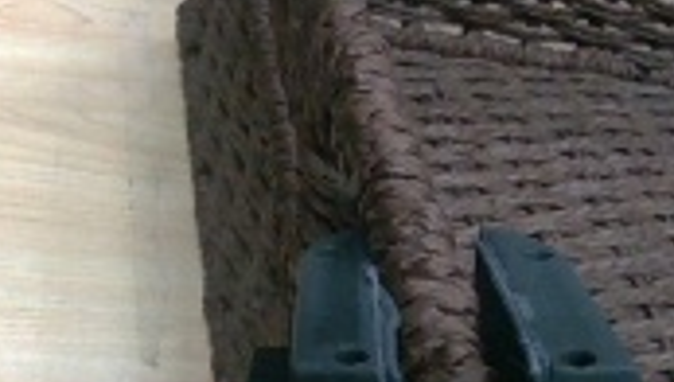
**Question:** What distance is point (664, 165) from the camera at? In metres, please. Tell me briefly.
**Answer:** Point (664, 165) sits about 0.305 metres away.

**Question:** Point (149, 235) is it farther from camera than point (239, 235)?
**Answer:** Yep

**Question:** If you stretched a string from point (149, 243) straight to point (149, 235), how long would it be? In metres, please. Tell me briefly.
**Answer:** Straight line: 0.003 metres.

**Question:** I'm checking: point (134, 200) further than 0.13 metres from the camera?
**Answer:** Yep

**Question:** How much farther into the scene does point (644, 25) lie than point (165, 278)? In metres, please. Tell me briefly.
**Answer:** It's 0.100 metres farther away.

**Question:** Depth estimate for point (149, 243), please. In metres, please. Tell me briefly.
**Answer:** Approximately 0.236 metres.

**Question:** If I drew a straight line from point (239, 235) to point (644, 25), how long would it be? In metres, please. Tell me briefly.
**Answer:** Estimated: 0.207 metres.

